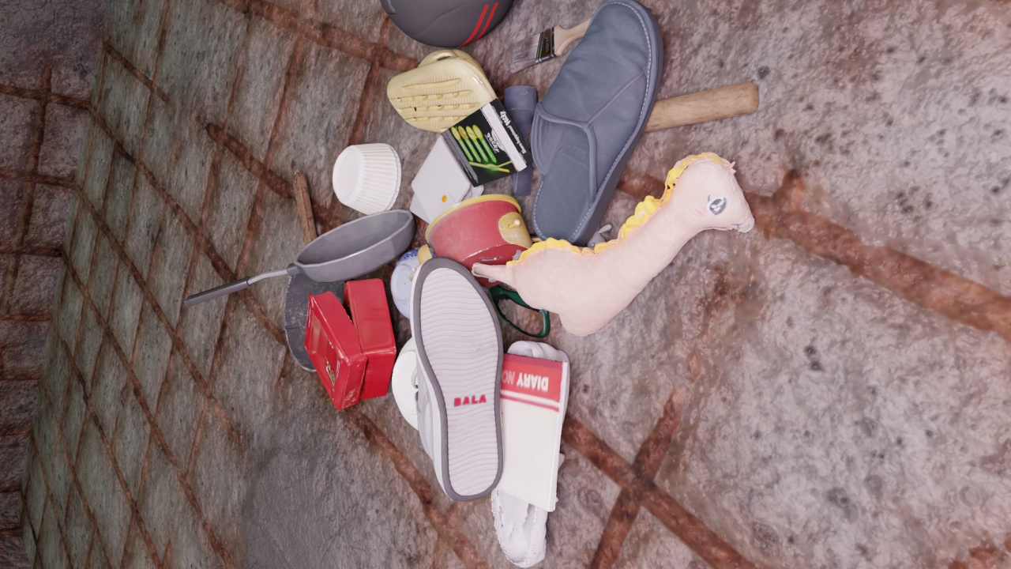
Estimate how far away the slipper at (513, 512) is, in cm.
81.6
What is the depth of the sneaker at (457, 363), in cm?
81.4
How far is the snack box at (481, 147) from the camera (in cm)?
85.8
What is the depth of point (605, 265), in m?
0.686
